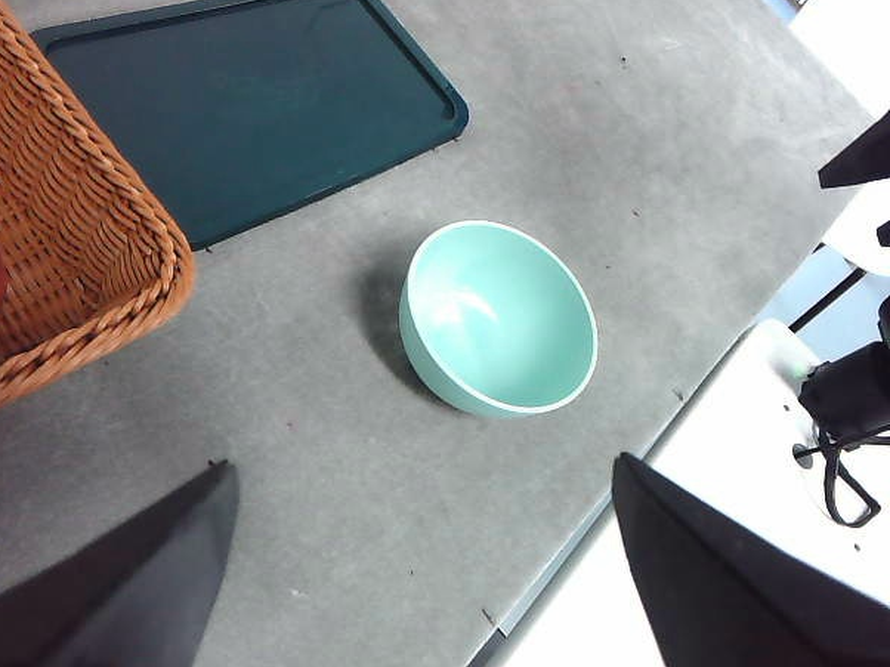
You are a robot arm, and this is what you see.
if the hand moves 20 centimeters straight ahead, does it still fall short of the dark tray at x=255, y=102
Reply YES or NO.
YES
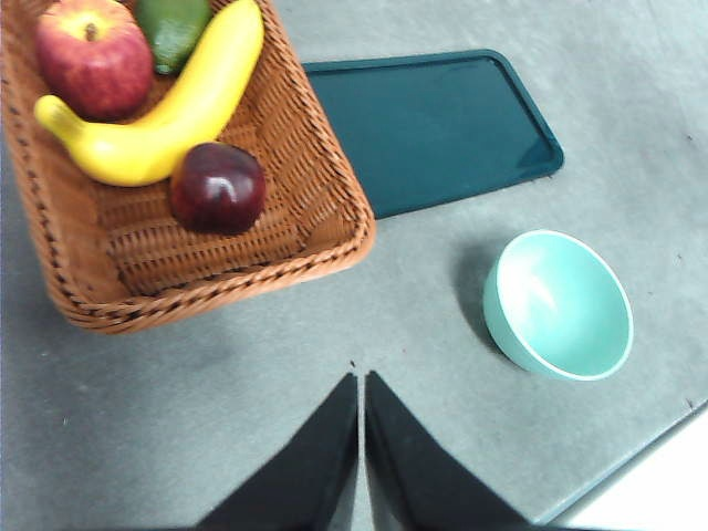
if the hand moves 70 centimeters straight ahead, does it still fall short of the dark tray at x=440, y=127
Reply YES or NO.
NO
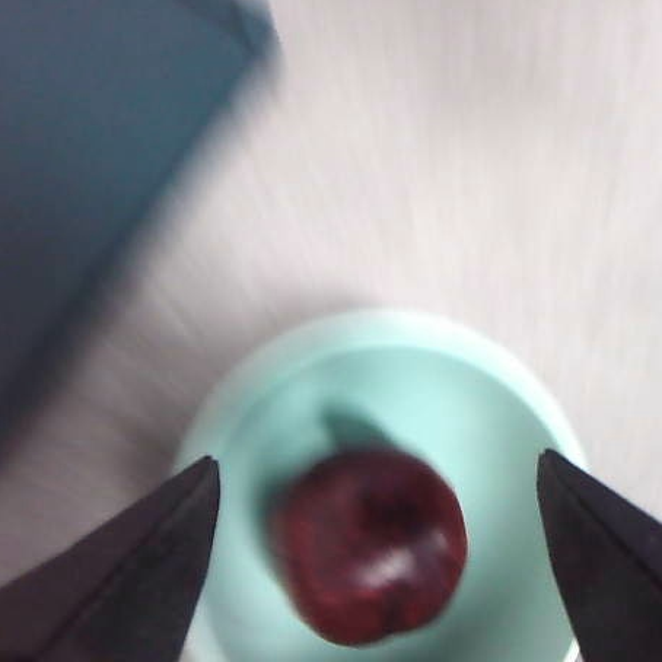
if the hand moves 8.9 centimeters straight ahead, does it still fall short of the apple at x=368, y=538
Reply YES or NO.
NO
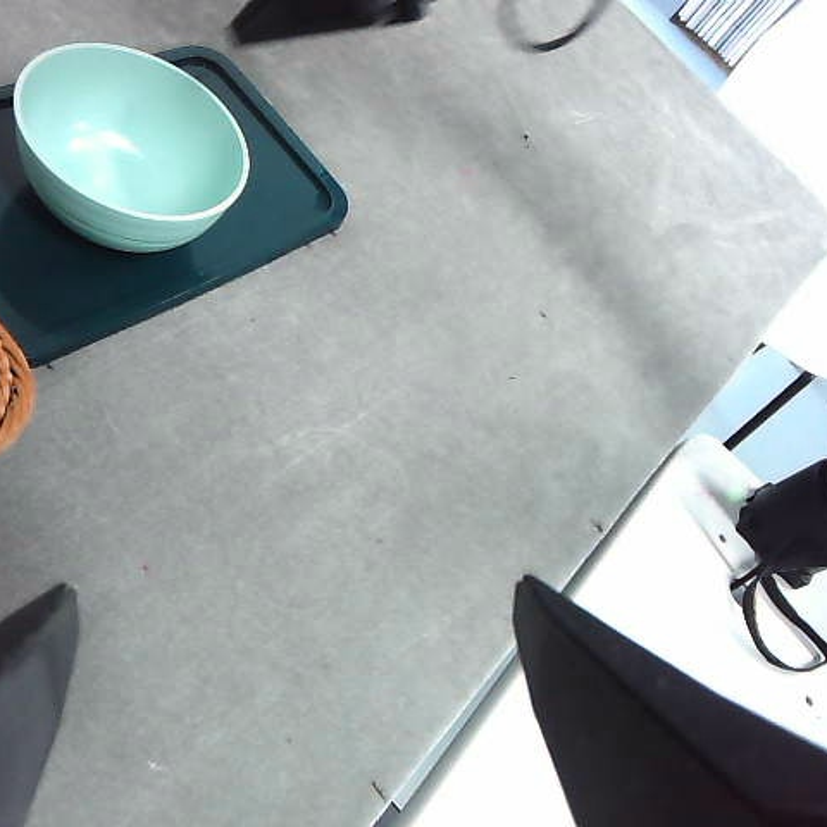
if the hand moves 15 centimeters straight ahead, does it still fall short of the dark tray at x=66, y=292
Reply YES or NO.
YES
